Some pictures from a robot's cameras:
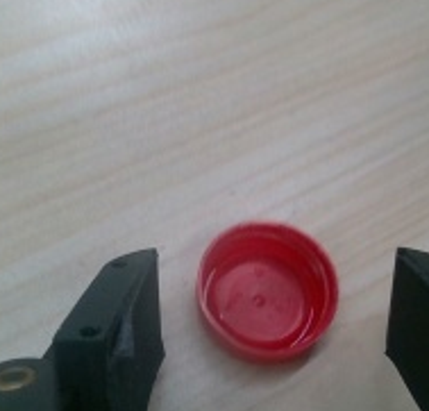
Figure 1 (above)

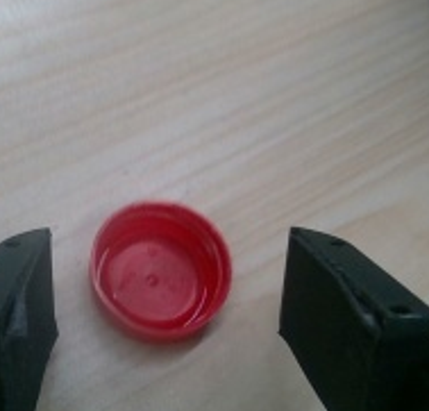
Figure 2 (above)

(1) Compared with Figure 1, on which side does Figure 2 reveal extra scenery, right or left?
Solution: Right.
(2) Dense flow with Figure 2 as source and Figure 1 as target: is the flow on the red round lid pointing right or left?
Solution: Right.
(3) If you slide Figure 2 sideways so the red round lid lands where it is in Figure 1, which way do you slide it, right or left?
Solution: Right.
